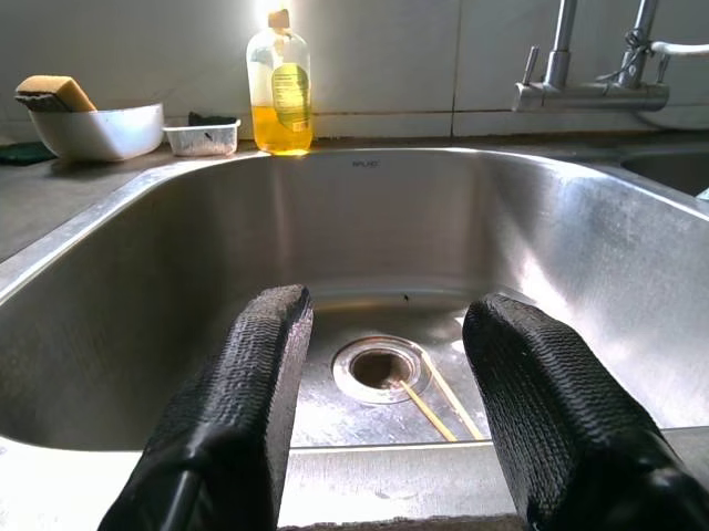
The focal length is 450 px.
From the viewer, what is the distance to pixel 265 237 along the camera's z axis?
0.531m

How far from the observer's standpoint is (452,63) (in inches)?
21.67

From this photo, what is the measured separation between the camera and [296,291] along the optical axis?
0.097 metres

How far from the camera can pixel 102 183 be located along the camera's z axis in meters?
0.415

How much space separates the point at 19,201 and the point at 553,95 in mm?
504

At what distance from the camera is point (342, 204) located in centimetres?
54.8

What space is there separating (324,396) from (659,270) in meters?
0.312

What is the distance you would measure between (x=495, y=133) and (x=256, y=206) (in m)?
0.321

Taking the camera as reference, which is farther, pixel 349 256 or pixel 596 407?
pixel 349 256

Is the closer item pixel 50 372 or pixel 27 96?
pixel 50 372

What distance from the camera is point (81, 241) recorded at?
0.288 meters

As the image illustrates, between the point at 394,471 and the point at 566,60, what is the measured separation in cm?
47.1

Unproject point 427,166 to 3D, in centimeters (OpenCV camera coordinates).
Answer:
(8.2, -11.4, 53.4)

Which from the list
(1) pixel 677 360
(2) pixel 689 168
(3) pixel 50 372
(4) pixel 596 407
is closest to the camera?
(4) pixel 596 407

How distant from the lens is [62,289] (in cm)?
26.0

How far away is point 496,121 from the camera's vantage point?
1.902 feet

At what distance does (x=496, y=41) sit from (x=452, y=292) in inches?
12.16

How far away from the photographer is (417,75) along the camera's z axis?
0.555 m

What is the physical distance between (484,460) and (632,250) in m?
0.335

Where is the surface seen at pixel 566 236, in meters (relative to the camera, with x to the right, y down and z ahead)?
(0.214, -0.027, 0.461)

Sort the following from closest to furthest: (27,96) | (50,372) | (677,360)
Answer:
(50,372)
(677,360)
(27,96)

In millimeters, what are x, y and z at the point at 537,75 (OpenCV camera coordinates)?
(212, -220, 529)

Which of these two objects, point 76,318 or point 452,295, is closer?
point 76,318
